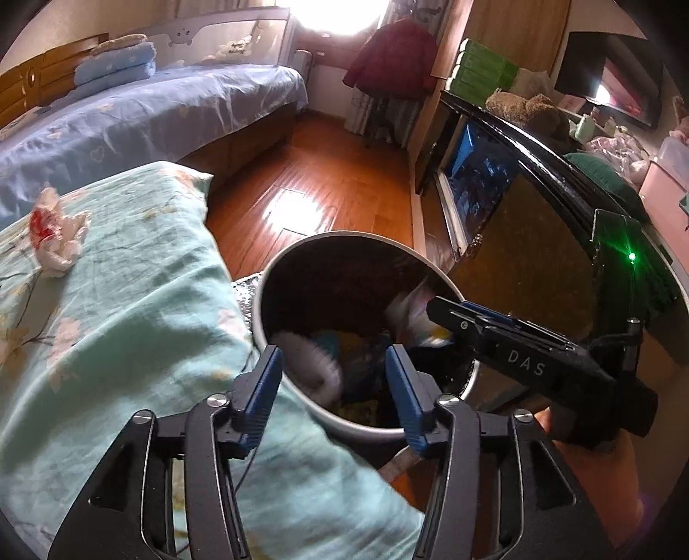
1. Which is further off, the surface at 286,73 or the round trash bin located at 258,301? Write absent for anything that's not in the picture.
Seen from the camera, of the surface at 286,73 and the round trash bin located at 258,301 the further one is the surface at 286,73.
